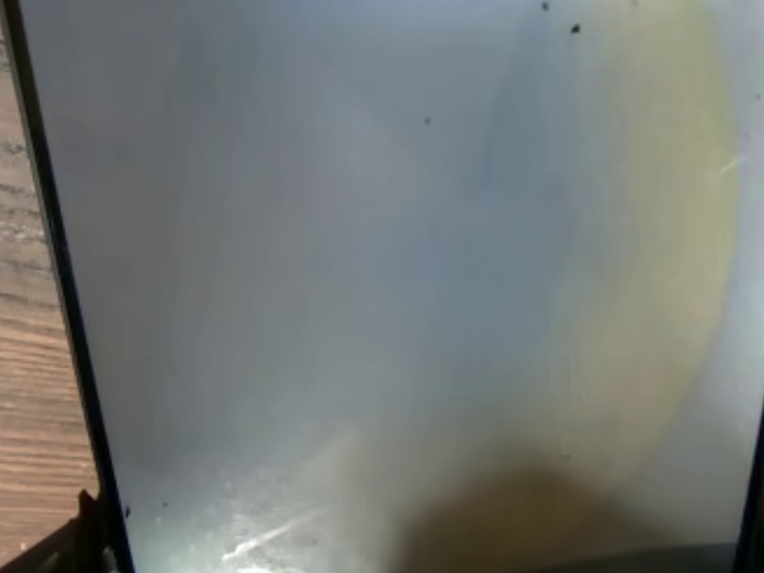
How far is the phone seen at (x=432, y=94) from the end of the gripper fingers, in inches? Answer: 2.3 in.
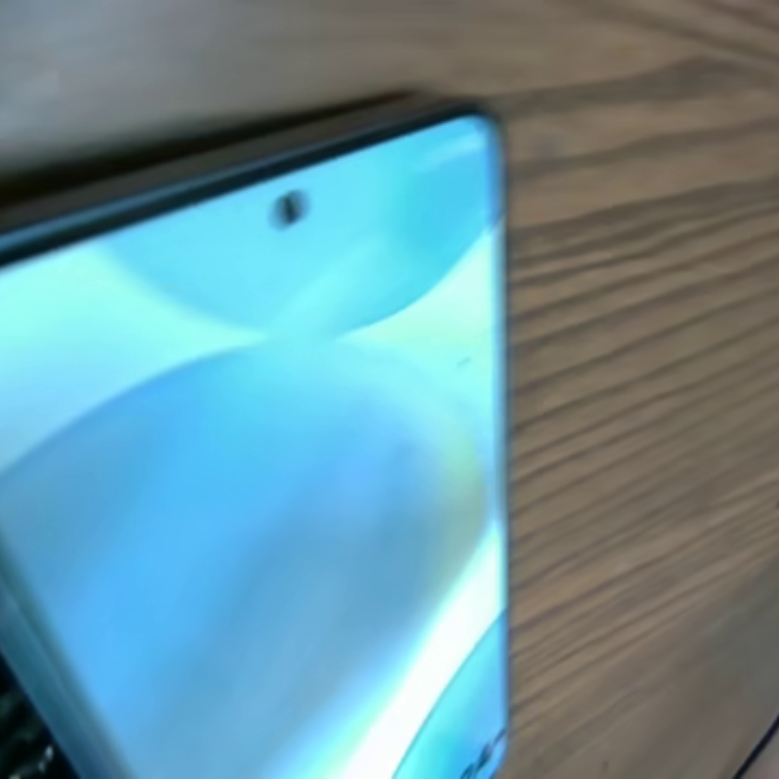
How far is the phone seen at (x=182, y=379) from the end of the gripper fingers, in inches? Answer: 2.0 in.
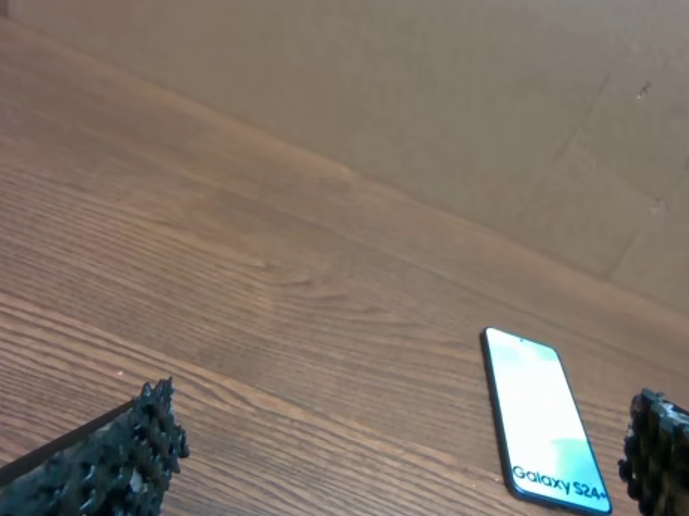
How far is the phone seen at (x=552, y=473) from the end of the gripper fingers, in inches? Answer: 10.8 in.
